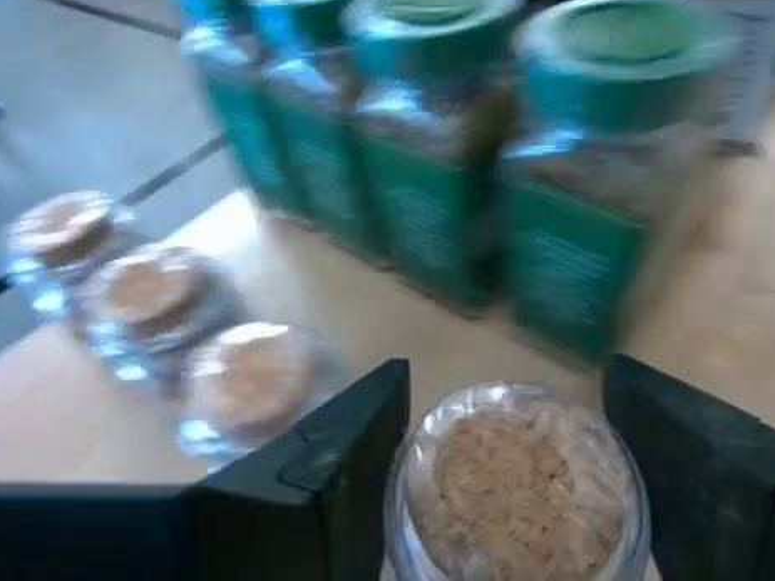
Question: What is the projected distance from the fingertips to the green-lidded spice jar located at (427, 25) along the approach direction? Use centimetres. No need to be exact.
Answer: 6 centimetres

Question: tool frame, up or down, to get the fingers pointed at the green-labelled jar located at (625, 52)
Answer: up

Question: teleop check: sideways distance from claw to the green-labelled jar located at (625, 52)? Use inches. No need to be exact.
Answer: 1 inch to the right

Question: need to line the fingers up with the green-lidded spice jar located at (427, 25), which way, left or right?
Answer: left

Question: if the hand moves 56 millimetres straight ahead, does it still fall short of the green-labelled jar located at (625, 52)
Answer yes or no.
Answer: no

